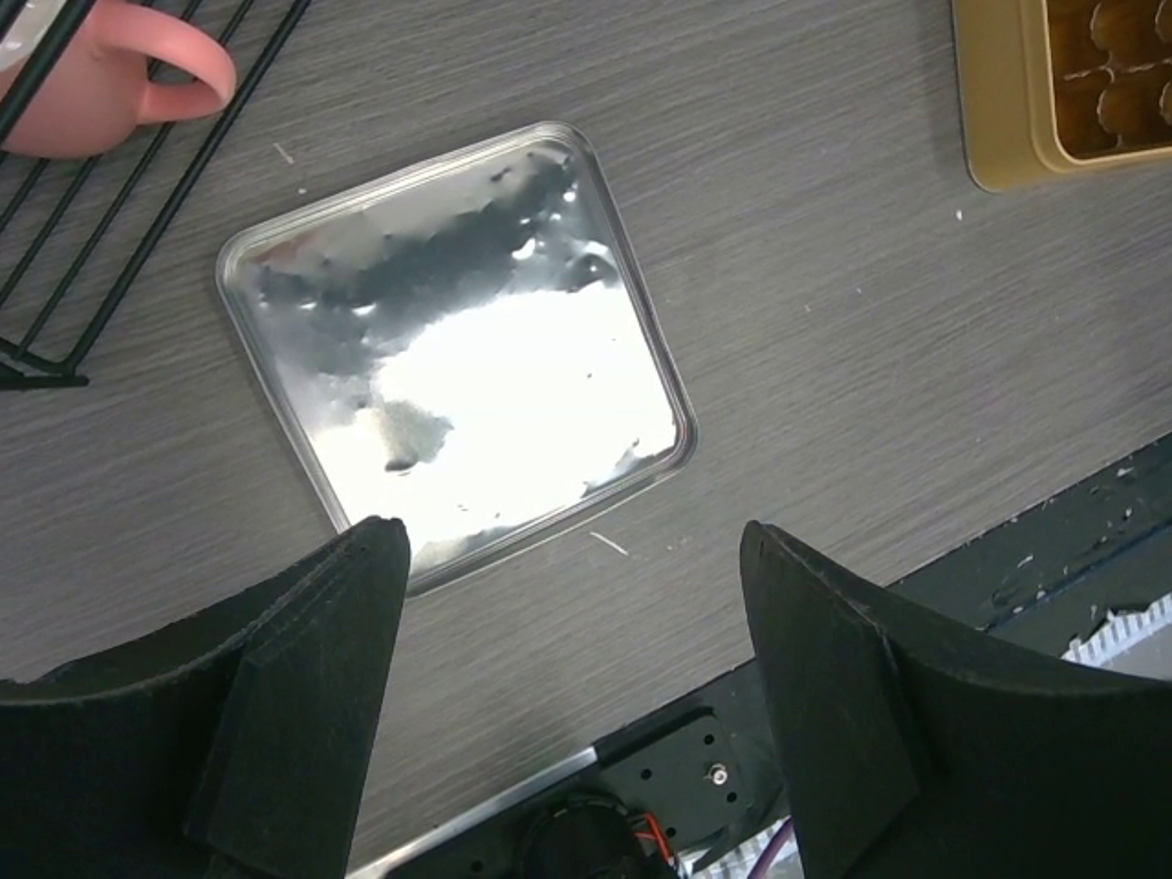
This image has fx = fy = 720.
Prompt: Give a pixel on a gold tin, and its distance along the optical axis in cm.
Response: (1004, 110), 38.6cm

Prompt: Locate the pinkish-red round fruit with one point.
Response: Not in frame.

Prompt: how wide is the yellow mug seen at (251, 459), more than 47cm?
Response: Not in the image.

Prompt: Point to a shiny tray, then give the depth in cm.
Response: (458, 348), 35.1cm

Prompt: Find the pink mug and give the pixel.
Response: (110, 83)

